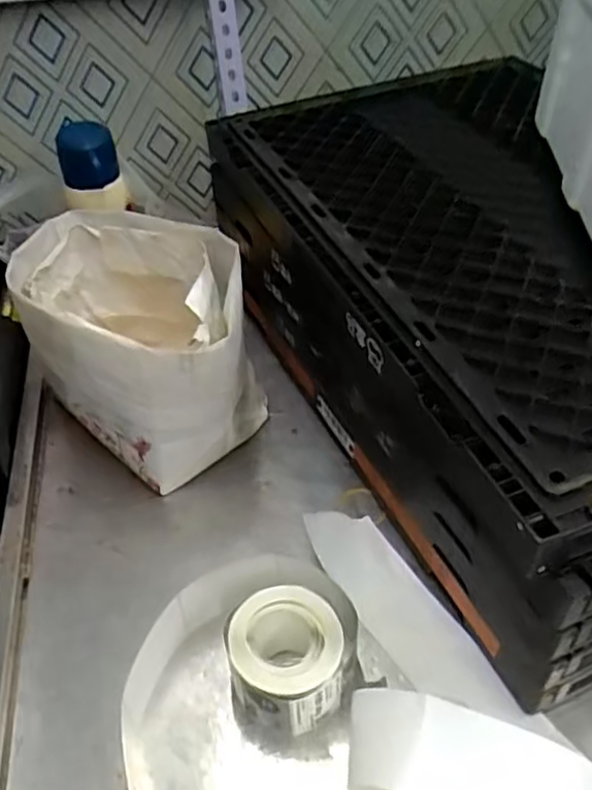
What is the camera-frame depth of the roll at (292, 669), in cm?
49.5
